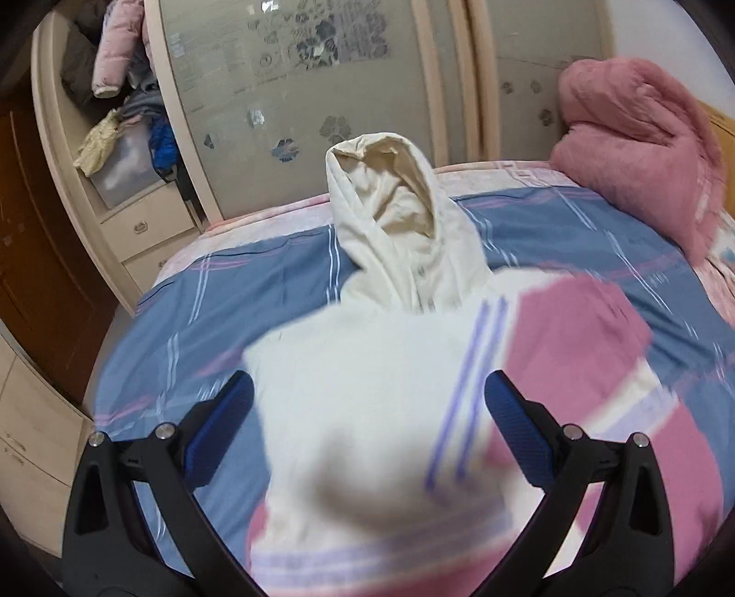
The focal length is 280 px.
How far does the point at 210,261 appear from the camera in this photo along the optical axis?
1.904 ft

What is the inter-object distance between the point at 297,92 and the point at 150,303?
685 mm

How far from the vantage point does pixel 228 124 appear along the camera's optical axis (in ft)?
2.130

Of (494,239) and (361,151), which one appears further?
(494,239)

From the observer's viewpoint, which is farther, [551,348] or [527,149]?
[527,149]

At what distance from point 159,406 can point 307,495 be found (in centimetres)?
29.6

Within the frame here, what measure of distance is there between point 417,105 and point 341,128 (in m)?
0.255

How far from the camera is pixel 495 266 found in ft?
1.414

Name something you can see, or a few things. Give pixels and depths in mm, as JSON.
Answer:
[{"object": "folded sleeves", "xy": [413, 391], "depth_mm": 237}, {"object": "hood", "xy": [391, 215], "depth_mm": 468}]

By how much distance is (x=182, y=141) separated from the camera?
621 mm

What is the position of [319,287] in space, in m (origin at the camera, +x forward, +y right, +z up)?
(0.465, -0.082, 0.008)

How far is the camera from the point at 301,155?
77.7 centimetres

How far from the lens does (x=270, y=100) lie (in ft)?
2.106

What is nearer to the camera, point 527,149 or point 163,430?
point 163,430

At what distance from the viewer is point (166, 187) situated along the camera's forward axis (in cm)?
74.7

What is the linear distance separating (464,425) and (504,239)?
40.0 centimetres

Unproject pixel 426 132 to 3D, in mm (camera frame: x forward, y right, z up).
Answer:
(805, 191, 519)

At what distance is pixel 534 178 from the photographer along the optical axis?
2.345 ft
